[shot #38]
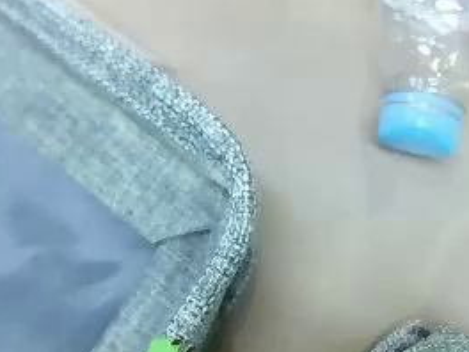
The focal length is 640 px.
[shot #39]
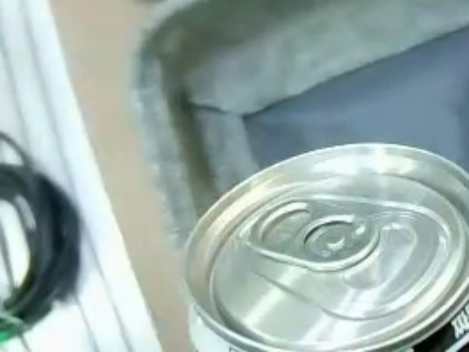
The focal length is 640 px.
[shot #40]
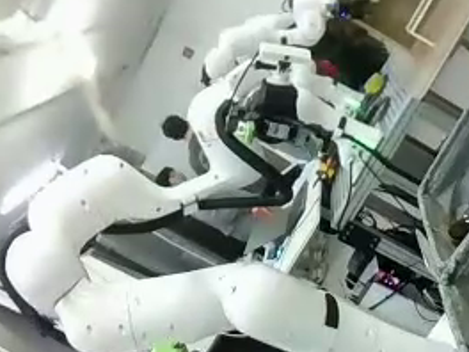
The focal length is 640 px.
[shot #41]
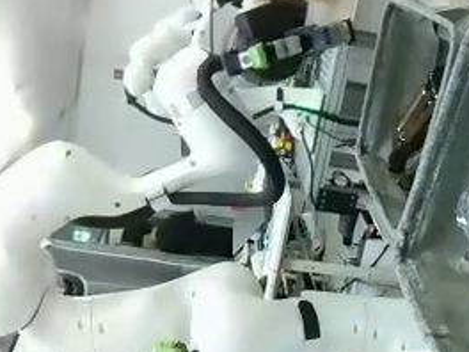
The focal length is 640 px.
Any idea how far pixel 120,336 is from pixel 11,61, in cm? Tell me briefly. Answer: Just about 363.7 cm.
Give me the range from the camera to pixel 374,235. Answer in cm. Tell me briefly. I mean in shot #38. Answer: Looks like 25.9 cm.
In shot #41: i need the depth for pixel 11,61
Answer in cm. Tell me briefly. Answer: Depth: 408.8 cm.
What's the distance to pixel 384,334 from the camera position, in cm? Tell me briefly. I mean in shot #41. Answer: 90.9 cm, roughly.
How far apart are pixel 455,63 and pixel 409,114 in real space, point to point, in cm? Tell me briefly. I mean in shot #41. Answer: Estimated: 30.4 cm.
